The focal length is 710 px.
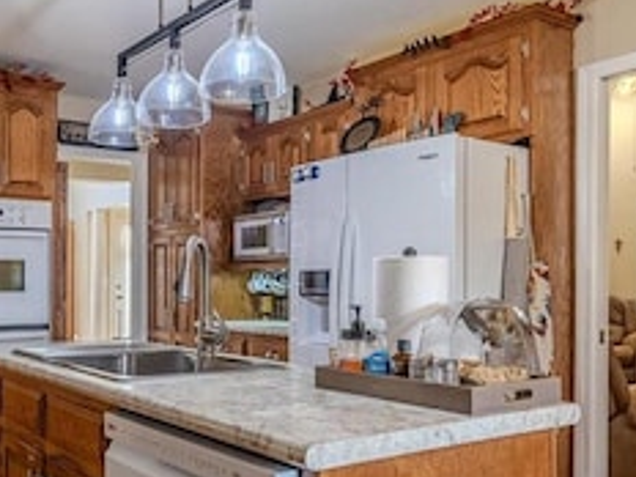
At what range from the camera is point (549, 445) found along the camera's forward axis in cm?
157

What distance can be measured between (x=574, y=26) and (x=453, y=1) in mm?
526

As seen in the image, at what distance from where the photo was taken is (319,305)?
3.82 meters

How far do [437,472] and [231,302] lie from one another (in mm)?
3698

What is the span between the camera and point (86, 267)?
722cm

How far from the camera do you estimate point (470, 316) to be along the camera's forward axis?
1.68 m

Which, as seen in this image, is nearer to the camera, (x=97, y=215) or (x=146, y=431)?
(x=146, y=431)

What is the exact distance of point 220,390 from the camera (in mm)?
1626

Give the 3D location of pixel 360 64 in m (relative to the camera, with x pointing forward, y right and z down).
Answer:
(4.39, 0.18, -0.99)

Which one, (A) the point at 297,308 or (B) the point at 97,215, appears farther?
(B) the point at 97,215

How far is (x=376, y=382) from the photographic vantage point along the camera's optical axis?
1619 millimetres

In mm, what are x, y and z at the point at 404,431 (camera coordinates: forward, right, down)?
(1283, 130, 332)

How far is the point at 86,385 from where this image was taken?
168 centimetres

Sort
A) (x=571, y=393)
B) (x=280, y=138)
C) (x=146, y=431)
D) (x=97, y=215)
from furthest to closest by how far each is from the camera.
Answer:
(x=97, y=215)
(x=280, y=138)
(x=571, y=393)
(x=146, y=431)

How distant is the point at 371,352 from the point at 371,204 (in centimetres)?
178

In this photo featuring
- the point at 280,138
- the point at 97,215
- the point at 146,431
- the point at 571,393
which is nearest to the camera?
the point at 146,431

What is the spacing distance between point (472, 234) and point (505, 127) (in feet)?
1.75

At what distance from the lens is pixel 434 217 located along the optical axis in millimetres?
3257

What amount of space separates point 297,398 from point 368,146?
2.53 m

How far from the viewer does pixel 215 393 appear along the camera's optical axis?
1579 mm

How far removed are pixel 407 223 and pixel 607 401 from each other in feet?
3.73

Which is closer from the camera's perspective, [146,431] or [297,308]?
[146,431]

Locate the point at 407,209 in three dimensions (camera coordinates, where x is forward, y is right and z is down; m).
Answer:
(3.37, 0.34, -0.11)
